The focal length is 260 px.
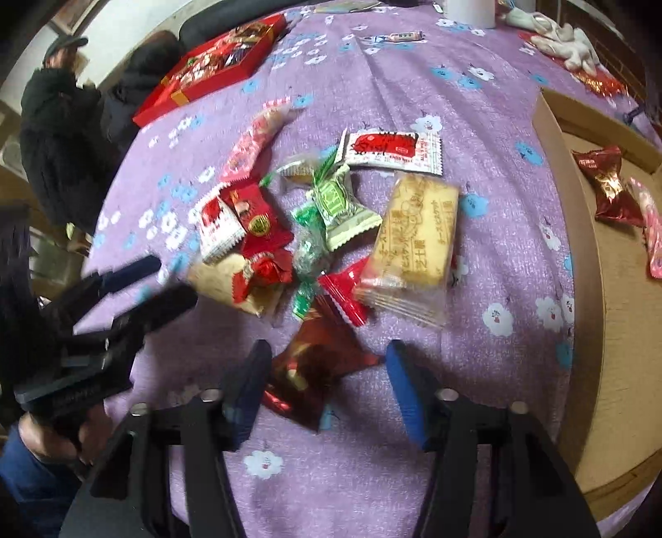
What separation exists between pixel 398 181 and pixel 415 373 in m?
0.11

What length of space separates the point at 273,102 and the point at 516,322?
0.26 metres

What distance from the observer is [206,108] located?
263mm

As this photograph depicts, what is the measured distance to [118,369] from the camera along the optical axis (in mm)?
74

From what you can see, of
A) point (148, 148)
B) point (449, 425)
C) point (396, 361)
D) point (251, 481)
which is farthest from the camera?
point (148, 148)

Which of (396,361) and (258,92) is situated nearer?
(396,361)

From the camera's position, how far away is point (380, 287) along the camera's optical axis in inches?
4.48

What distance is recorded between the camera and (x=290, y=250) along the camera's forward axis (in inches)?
6.44

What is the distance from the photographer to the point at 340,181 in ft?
0.48

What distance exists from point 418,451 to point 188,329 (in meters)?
0.18

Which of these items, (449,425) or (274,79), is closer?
(449,425)

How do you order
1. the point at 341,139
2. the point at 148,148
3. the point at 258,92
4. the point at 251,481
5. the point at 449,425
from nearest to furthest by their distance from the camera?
the point at 449,425
the point at 251,481
the point at 341,139
the point at 258,92
the point at 148,148

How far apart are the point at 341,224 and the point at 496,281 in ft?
0.31

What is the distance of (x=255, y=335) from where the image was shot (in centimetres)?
15.5

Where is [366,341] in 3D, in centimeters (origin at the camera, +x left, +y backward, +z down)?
(-2.1, -13.5, 3.5)

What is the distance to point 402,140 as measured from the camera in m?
0.15

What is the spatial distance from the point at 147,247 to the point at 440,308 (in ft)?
0.88

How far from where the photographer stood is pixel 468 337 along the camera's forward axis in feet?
0.39

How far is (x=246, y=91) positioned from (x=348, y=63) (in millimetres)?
132

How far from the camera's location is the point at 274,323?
154 millimetres

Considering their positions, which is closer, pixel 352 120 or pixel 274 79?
pixel 352 120

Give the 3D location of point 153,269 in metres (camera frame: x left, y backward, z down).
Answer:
(0.145, -0.175, -0.007)

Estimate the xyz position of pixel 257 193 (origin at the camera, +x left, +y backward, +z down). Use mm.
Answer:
(50, -166, -59)
